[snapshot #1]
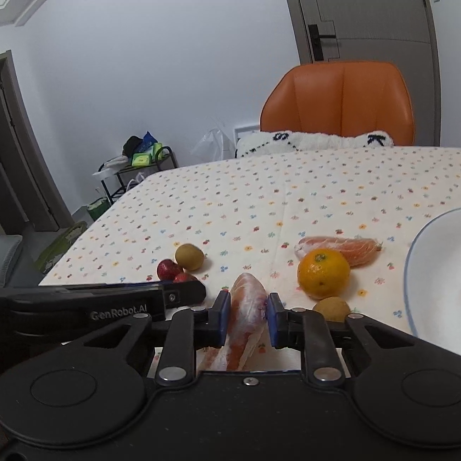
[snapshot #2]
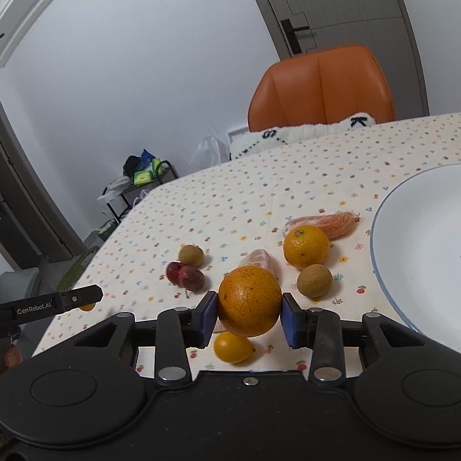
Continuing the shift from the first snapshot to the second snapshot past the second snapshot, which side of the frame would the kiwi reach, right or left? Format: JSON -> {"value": "right"}
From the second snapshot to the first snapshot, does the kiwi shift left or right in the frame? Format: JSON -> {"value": "left"}
